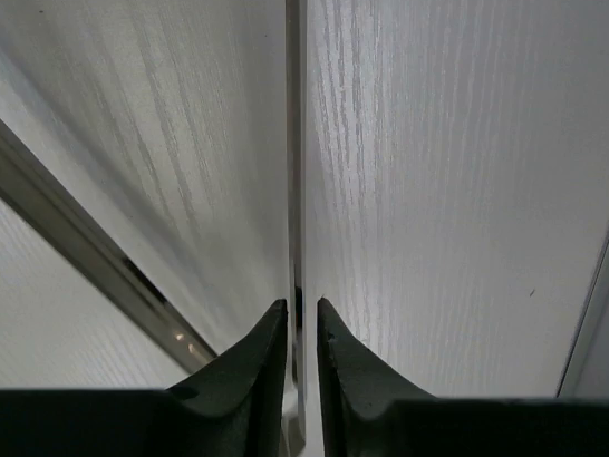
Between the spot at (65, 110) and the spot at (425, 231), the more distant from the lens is the spot at (425, 231).
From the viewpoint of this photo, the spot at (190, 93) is 129 millimetres away.
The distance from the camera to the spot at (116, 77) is 125 millimetres.
